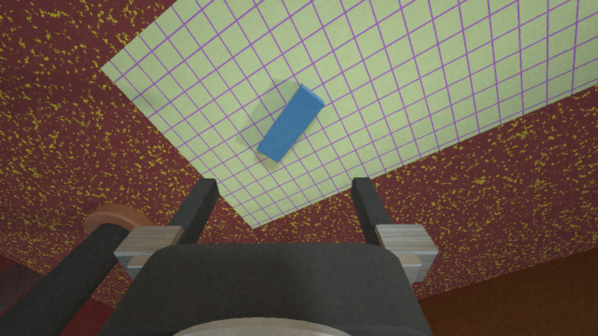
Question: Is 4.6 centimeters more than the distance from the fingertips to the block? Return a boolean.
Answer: false

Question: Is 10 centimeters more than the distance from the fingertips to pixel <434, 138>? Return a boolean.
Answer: false

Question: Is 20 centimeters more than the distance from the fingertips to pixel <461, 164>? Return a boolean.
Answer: false

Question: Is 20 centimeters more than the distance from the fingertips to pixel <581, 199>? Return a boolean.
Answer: false

